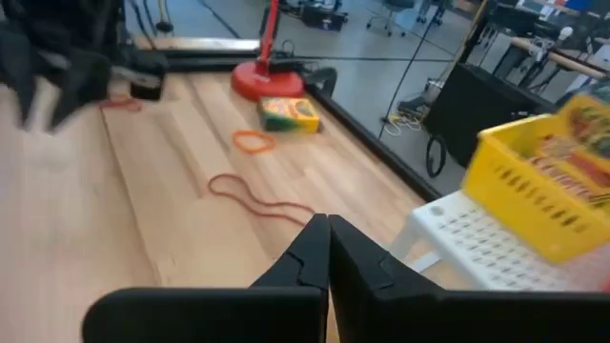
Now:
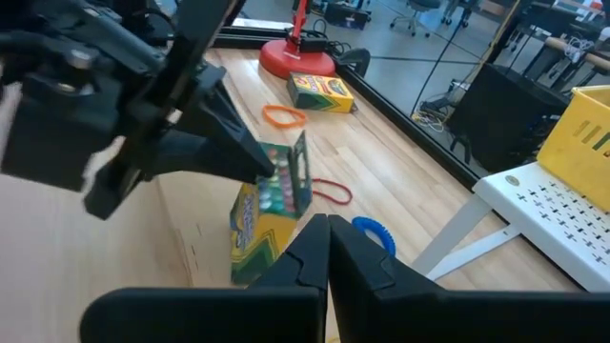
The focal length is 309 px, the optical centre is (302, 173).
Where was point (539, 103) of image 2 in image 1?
[508, 101]
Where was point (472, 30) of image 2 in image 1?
[446, 27]
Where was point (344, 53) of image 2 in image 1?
[312, 72]
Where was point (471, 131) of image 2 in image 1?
[446, 129]
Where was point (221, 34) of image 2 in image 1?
[193, 59]
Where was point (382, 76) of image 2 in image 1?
[359, 77]
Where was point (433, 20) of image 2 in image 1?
[408, 19]
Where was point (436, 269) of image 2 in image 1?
hidden
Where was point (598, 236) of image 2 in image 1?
[499, 257]
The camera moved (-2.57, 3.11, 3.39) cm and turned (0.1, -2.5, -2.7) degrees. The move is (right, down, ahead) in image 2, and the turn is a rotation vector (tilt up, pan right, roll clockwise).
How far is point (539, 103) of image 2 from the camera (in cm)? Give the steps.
Match in image 1: (508, 101)
Lens distortion: small
Without the rotation = (508, 101) rotated by (-0.1, 2.5, 2.7) degrees = (531, 110)
Disparity in x = 531 - 539 = -8 px, too small to triangulate
Depth by eye ~ 186.3 cm
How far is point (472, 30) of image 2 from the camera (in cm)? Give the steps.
Match in image 1: (446, 27)
Lens distortion: small
Without the rotation = (446, 27) rotated by (-0.1, 2.5, 2.7) degrees = (470, 32)
Disparity in x = 470 - 472 = -2 px, too small to triangulate
Depth by eye ~ 471.0 cm
